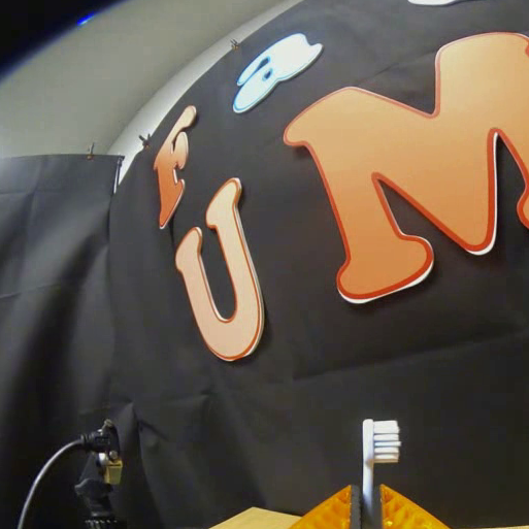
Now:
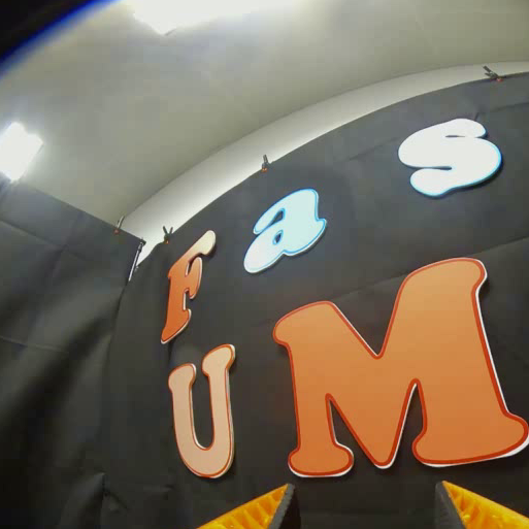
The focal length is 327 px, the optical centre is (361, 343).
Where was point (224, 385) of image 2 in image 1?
[235, 226]
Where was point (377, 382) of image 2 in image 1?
[442, 141]
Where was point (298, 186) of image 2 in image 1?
[278, 38]
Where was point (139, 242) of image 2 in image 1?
[117, 158]
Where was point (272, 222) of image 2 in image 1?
[257, 69]
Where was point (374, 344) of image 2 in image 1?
[423, 106]
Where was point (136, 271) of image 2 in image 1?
[121, 183]
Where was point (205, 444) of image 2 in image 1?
[229, 314]
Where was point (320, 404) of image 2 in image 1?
[367, 190]
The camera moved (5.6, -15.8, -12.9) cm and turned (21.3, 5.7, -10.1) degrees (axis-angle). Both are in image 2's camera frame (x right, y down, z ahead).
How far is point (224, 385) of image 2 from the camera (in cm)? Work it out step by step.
Match in image 1: (235, 226)
Lens distortion: too large to triangulate
Estimated depth ~ 61.0 cm
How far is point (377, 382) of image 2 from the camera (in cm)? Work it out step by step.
Match in image 1: (442, 141)
Lens distortion: too large to triangulate
Estimated depth ~ 45.3 cm
